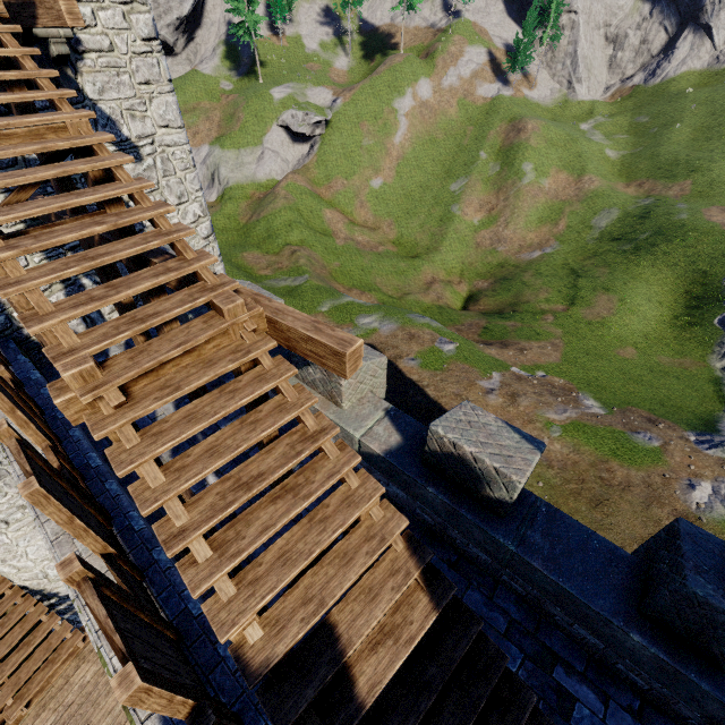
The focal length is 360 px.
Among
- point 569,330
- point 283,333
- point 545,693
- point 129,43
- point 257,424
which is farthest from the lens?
point 569,330

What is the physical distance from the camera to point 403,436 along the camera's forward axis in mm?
6047

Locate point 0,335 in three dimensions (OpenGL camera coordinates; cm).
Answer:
(-795, 58, -796)

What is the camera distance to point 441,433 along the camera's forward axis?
4.92 m

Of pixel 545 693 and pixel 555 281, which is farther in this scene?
pixel 555 281

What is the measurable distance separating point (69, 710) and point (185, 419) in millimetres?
11066

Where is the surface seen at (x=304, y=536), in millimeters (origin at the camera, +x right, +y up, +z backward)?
(-532, -1587, -3309)

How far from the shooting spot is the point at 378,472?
6.18 metres

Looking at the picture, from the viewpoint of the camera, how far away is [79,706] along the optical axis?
29.1ft

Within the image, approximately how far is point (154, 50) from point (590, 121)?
6854 centimetres

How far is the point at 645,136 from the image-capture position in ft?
169

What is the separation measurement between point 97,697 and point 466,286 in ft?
143

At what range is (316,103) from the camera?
5522cm

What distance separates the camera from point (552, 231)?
45.5m

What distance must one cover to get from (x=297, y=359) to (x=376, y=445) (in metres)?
2.14

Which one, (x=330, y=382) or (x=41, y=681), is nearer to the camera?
(x=330, y=382)

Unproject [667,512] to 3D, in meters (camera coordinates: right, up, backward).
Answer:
(14.63, -7.19, -17.38)

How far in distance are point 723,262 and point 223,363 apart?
4753cm

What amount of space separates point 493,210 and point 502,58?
31277 mm

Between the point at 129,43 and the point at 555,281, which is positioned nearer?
the point at 129,43

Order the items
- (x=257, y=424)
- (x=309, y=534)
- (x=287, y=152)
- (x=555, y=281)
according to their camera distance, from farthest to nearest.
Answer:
(x=287, y=152) > (x=555, y=281) > (x=257, y=424) > (x=309, y=534)

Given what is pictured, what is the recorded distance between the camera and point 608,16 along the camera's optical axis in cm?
5738

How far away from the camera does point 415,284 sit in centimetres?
4250
